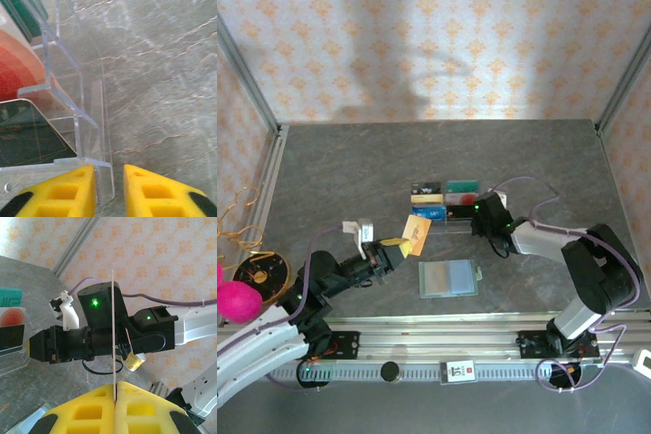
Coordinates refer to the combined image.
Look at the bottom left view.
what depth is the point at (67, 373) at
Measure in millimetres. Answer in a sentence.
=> The point at (67, 373) appears at a camera distance of 439 mm.
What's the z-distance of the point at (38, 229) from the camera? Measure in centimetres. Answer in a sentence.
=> The distance between the lens and the point at (38, 229) is 70.0 cm.
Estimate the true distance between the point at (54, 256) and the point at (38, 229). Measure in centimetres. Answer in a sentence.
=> The point at (54, 256) and the point at (38, 229) are 16.1 cm apart.
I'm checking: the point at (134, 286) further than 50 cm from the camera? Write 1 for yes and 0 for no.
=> 1
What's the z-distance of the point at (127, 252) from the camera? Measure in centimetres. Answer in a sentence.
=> The point at (127, 252) appears at a camera distance of 78.0 cm.
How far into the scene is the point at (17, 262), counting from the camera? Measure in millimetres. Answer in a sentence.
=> The range from the camera to the point at (17, 262) is 711 mm.
